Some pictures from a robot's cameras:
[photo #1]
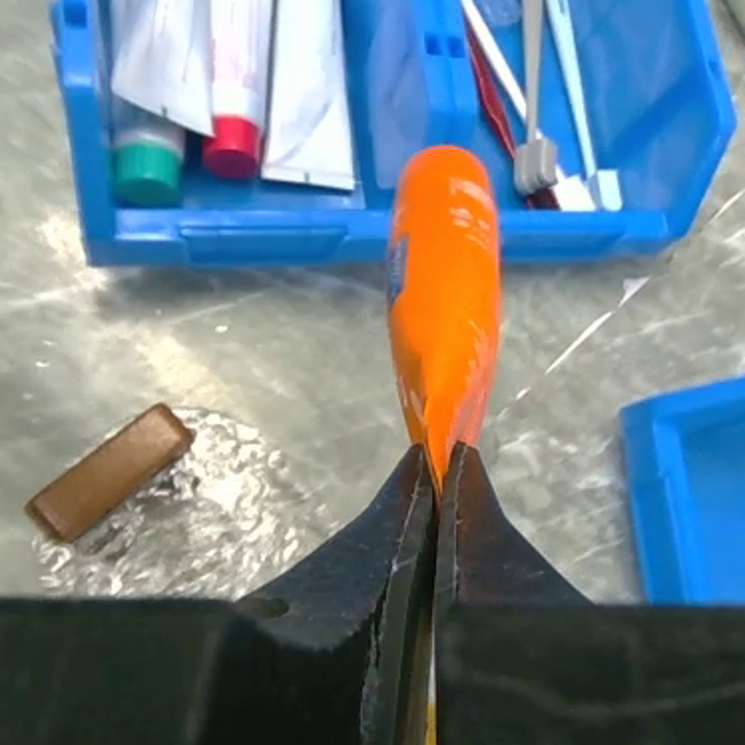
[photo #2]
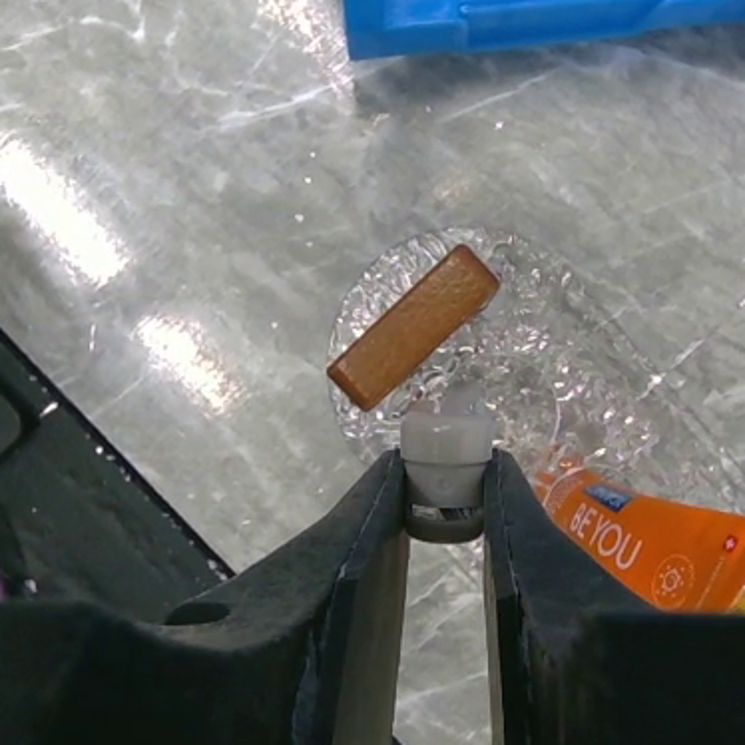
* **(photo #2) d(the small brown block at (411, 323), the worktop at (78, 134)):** 16.9 centimetres
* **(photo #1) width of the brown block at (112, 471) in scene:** 2.1 centimetres
